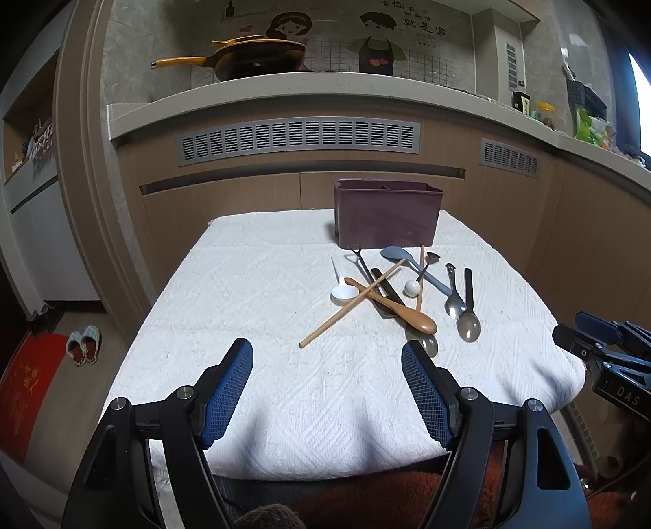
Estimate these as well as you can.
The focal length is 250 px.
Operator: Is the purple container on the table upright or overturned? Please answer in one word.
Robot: Upright
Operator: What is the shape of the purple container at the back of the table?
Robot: A rectangular box
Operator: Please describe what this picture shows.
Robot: The picture shows a gripper facing a table covered with a white cloth, on which assorted spoons and chopsticks lie in front of a purple container, with a kitchen counter behind.
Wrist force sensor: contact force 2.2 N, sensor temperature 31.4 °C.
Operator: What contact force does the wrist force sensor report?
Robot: The wrist force sensor reports a contact force of 2.2 N.
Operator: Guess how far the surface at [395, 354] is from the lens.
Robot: The distance between the lens and the surface at [395, 354] is 24.1 cm.
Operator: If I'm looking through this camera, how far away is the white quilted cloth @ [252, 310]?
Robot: The white quilted cloth @ [252, 310] sits 29.8 cm from the camera.
